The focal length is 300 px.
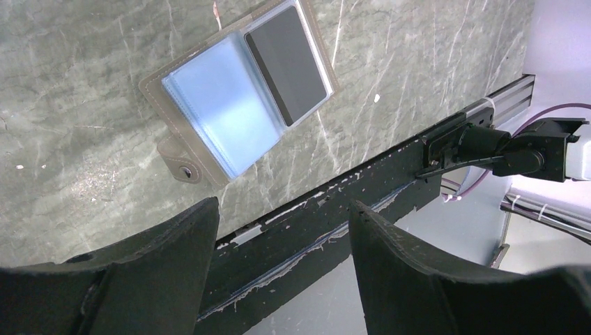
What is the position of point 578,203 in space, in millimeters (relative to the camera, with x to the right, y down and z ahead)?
(616, 74, 647)

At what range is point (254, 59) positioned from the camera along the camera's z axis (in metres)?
0.236

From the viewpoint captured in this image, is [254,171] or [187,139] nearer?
[187,139]

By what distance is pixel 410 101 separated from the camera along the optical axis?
0.393 meters

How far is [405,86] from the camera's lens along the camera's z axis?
37.8 cm

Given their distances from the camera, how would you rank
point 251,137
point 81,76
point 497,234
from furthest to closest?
point 497,234 > point 251,137 > point 81,76

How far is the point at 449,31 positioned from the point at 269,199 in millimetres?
333

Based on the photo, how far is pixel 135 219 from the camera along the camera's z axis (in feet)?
0.756

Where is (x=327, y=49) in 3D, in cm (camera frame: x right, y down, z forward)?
(3.2, -11.6, 29.1)

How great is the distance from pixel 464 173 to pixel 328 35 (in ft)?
1.295

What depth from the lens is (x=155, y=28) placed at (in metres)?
0.201

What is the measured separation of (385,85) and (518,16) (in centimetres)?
35.4

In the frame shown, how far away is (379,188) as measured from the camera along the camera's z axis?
0.405 meters

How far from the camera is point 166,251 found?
8.9cm

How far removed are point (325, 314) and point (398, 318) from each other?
0.374 meters

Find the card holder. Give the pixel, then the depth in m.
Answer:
[237,98], 0.235 m

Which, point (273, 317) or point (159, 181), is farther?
point (273, 317)

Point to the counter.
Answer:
(83,70)

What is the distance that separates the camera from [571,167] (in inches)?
14.26
